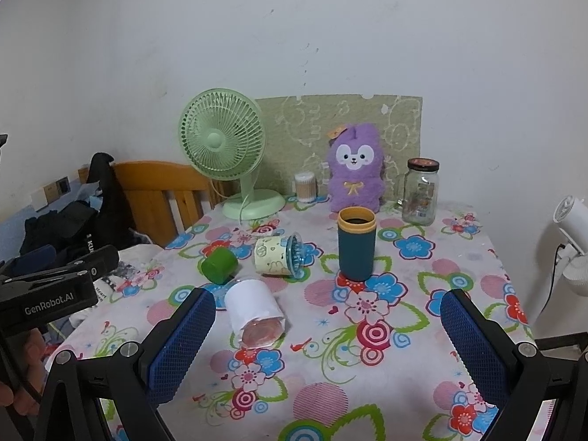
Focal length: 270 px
If you swept your eyes up from the bottom edge of the picture, which of the cup @ [357, 222] or the green fan @ [222, 134] would you come to first?

the cup

If this image had been mistakenly mirrored left-to-right, on which side of the green fan @ [222, 134] would the purple plush @ [354, 158] appear, right or left?

left

Which way, right or left in the camera's view, would the green fan @ [222, 134] move if kicked on the side turned toward the cup @ [357, 222]?

left

Leaving out the nearer of the purple plush @ [354, 158] and the cup @ [357, 222] to the camera, is the cup @ [357, 222] the one left?

no

